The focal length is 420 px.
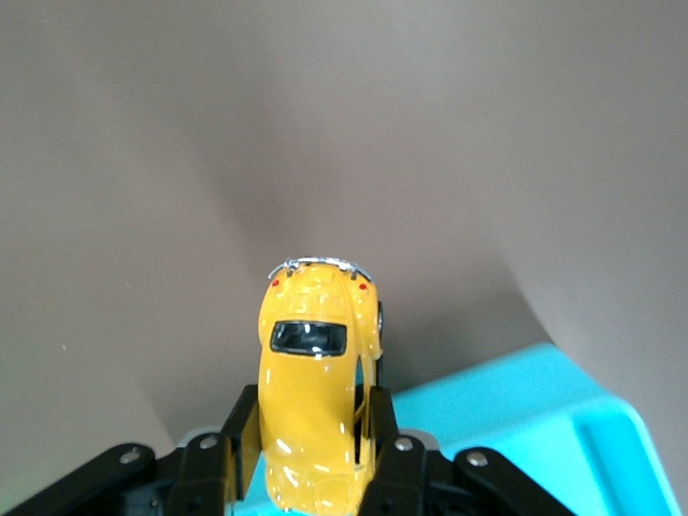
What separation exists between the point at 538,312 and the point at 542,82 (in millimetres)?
162

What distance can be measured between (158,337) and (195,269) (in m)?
0.07

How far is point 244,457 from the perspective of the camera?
0.421 feet

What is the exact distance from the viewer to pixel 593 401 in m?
0.22

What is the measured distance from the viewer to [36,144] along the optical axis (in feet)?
1.11

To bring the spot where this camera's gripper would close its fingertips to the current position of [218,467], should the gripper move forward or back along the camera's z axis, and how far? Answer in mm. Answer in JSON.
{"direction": "back", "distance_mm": 57}

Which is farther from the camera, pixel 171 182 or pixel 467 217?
pixel 171 182

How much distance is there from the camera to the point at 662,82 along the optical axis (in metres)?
0.27

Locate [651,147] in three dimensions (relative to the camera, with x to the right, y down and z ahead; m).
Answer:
(0.205, -0.075, 0.277)

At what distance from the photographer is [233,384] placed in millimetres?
356

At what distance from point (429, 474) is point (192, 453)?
64mm

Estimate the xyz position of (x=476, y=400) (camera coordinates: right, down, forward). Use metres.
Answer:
(0.087, 0.094, 0.277)

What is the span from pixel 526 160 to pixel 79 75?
1.132 feet

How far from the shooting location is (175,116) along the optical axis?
0.32m

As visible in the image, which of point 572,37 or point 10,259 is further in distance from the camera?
point 10,259

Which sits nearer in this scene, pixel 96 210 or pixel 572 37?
pixel 572 37

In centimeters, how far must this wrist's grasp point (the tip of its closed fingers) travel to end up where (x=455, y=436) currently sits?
12.5

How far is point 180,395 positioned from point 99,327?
0.09 metres

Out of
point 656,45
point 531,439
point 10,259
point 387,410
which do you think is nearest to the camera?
point 387,410

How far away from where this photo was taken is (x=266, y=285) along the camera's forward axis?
13.18 inches

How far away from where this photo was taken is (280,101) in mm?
305

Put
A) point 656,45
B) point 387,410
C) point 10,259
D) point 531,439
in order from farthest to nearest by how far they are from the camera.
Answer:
point 10,259 > point 531,439 > point 656,45 > point 387,410

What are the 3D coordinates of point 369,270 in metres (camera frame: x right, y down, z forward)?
(0.017, 0.008, 0.320)

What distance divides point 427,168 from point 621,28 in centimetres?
15.0

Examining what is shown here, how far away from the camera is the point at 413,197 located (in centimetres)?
30.5

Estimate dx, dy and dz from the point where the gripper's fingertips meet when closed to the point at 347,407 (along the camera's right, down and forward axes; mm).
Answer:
(11, -8, -18)

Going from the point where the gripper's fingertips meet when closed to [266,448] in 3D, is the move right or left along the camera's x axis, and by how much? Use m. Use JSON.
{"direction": "left", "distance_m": 0.018}
